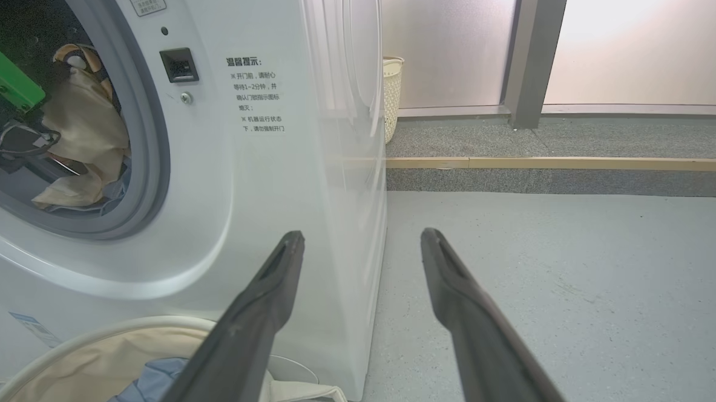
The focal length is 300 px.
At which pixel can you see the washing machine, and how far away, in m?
(279,179), 0.226 m

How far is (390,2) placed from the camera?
984mm

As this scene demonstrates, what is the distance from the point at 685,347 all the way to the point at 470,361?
70.8 cm

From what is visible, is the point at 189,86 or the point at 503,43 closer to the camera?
the point at 189,86

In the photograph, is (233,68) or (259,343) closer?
(259,343)

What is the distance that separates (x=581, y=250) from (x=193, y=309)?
2.656ft

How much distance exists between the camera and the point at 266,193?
0.24 metres

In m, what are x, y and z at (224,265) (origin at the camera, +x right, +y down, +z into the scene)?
(-0.131, 0.064, 0.295)

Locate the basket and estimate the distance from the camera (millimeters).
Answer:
[98, 336], 348 millimeters

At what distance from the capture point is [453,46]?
1034 millimetres

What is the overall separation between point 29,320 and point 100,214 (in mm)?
340

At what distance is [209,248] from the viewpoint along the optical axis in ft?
1.00

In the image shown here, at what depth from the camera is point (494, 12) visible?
962 mm

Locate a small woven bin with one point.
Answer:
(391,94)

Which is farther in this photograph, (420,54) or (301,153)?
(420,54)

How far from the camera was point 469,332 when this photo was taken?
77 mm

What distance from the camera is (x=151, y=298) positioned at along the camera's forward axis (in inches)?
13.78

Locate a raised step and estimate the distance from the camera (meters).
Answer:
[551,173], 0.860 meters

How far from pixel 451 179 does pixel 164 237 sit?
795 mm

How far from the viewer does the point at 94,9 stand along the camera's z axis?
0.19 metres

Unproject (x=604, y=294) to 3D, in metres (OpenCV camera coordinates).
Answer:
(0.506, 0.193, 0.592)
